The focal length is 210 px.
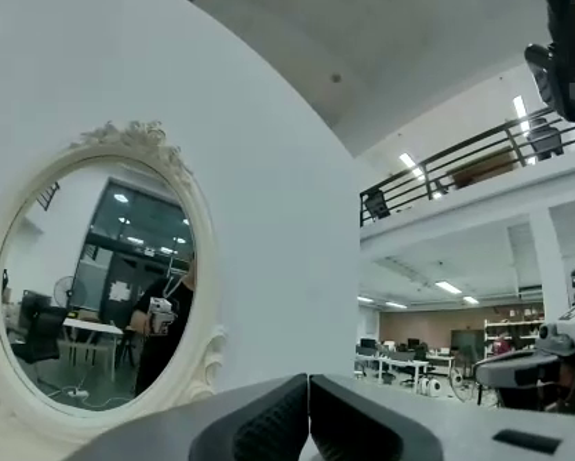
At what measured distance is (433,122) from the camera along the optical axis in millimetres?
3382

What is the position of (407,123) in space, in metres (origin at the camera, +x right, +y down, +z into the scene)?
(2.128, -2.059, 3.410)

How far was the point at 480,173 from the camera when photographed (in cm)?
216.6

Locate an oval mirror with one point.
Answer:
(94, 291)

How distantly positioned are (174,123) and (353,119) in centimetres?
463.4

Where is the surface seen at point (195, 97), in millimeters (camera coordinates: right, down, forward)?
(-302, -446, 631)

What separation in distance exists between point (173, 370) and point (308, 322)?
408mm

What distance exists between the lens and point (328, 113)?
452.6 cm

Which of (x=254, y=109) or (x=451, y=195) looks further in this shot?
(x=451, y=195)

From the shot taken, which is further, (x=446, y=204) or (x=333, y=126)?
(x=333, y=126)

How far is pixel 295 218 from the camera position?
2.331 feet

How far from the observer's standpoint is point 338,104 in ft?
13.961

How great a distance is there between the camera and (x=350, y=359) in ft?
2.128

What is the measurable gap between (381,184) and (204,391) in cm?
382.1

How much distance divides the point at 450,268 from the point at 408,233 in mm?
1755

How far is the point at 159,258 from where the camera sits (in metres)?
0.447

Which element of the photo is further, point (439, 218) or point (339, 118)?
point (339, 118)

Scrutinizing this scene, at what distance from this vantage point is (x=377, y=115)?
151.41 inches
